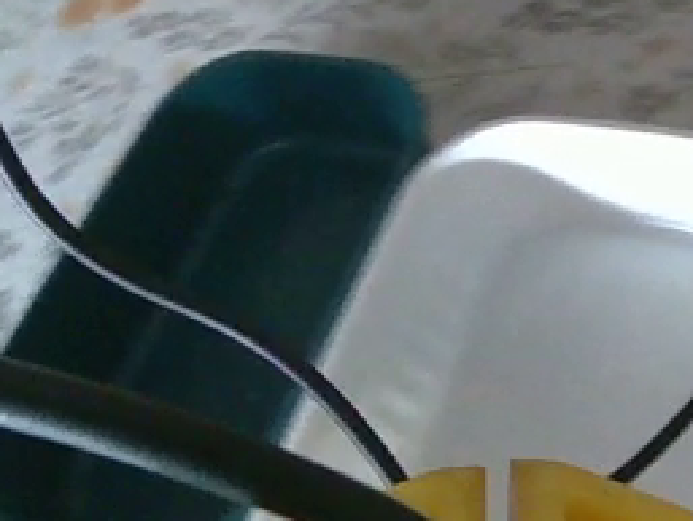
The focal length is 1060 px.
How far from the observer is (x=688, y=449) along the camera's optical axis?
1.301ft

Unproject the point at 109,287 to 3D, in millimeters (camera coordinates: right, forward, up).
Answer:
(-114, 538, -12)

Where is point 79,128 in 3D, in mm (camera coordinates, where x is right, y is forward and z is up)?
(-165, 676, 84)

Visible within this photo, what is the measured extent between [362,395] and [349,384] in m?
0.011

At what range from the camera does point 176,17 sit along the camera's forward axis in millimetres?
692

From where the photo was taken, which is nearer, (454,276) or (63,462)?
(454,276)

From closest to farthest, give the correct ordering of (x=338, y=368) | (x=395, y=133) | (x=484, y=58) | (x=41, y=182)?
(x=338, y=368), (x=395, y=133), (x=484, y=58), (x=41, y=182)

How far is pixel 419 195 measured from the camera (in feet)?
1.445

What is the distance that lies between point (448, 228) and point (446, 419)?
80 millimetres

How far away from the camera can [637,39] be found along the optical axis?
50.8 centimetres

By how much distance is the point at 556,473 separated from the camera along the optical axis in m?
0.088

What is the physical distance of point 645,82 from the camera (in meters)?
0.494

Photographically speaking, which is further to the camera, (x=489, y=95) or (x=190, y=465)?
(x=489, y=95)

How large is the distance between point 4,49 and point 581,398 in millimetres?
516

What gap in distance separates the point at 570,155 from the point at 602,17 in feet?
0.390

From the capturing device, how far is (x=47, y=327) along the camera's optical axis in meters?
0.514

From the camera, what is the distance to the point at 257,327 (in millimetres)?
526
